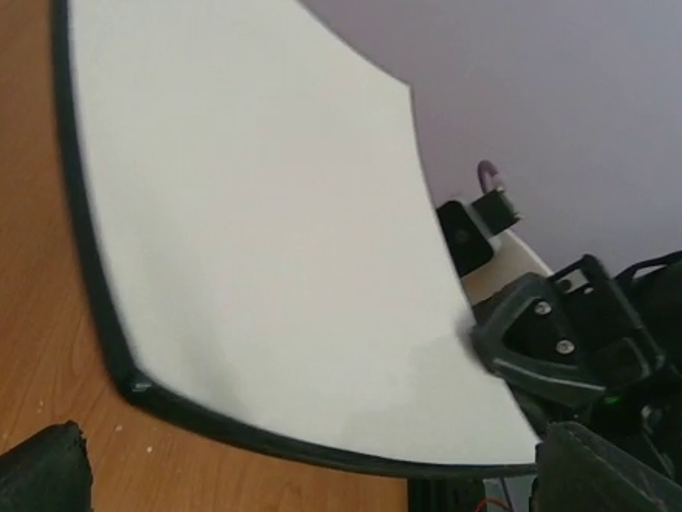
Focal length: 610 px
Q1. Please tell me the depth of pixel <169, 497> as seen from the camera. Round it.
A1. 35 centimetres

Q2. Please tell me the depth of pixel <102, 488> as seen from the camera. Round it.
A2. 32 centimetres

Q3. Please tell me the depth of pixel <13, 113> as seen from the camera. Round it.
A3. 38 centimetres

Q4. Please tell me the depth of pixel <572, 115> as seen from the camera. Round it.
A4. 60 centimetres

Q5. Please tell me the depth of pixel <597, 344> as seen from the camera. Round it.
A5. 31 centimetres

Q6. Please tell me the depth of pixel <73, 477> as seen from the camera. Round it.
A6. 9 centimetres

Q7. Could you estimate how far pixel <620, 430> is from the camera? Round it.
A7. 38 centimetres

